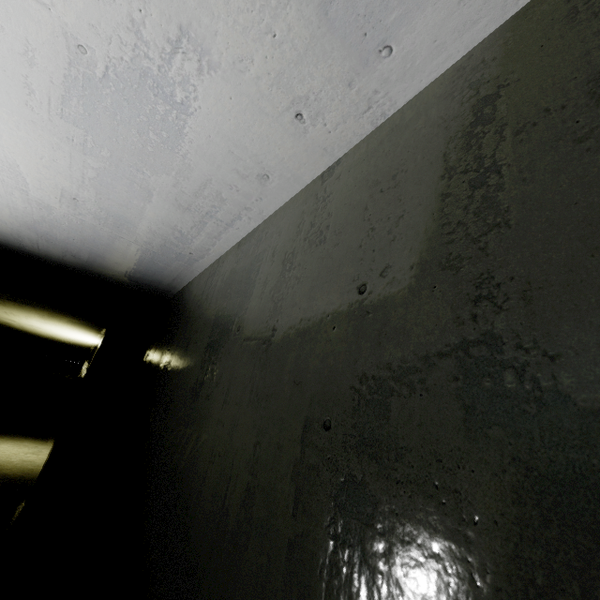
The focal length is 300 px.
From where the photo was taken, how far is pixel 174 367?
9.12ft

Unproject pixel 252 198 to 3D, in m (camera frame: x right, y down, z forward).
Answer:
(-0.34, -0.74, 2.17)

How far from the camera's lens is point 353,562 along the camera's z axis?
0.75 metres

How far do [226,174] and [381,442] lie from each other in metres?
1.85

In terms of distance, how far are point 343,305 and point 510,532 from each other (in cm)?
77

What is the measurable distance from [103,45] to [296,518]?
84.0 inches

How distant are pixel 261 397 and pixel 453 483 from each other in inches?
35.6

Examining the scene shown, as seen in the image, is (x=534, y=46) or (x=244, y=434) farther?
(x=244, y=434)

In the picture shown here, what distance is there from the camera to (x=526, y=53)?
0.93 m

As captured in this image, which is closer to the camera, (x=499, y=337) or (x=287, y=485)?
(x=499, y=337)

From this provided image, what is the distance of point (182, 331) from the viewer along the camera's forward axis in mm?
3088

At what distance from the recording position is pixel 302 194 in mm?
1927

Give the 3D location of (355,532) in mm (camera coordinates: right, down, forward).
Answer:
(144, 600, 776)

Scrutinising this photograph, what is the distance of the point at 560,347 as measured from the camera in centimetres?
59

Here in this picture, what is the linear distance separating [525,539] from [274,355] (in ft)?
3.49

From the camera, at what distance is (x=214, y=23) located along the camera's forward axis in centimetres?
124

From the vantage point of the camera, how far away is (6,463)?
23.9 feet

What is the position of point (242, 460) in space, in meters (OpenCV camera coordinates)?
(-0.25, 0.70, 1.32)

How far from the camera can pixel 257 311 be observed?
1790 mm

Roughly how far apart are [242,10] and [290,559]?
1.96 m

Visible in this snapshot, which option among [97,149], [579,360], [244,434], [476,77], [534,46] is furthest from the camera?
[97,149]

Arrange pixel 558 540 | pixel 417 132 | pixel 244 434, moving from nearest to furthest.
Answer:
pixel 558 540
pixel 417 132
pixel 244 434

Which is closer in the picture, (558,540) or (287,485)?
(558,540)
